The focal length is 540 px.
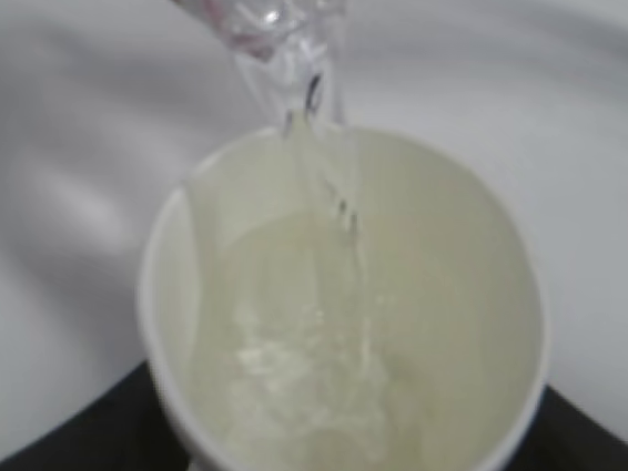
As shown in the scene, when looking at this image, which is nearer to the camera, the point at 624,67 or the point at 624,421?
the point at 624,421

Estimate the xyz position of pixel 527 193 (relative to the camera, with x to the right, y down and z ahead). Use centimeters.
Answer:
(10.2, -2.0, 26.0)

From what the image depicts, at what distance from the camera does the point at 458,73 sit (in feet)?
1.101

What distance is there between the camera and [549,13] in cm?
40.5

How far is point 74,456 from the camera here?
0.247 feet

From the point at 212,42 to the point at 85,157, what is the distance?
12.6 cm

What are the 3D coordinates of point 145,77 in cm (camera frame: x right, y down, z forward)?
(-9.5, -9.0, 31.0)

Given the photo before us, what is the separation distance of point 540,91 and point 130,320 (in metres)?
0.267

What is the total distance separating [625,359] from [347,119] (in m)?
0.172

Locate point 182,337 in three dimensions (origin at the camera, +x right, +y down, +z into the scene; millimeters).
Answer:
(-25, 19, 104)

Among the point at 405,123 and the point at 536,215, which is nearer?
the point at 536,215

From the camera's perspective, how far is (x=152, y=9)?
1.206 ft

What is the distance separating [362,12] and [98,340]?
0.969 ft

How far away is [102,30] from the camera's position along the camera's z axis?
1.125 ft

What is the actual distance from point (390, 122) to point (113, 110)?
0.146 m

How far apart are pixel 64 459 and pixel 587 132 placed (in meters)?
0.303

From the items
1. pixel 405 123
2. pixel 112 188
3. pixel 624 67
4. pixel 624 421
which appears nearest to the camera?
pixel 624 421

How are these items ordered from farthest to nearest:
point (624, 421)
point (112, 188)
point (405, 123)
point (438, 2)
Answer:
point (438, 2), point (405, 123), point (112, 188), point (624, 421)

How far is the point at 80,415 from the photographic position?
0.276 feet

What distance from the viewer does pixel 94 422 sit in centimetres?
8.4

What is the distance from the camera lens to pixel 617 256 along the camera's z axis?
23.4 centimetres

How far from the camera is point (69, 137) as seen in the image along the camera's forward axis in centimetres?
26.7

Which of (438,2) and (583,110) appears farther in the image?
(438,2)
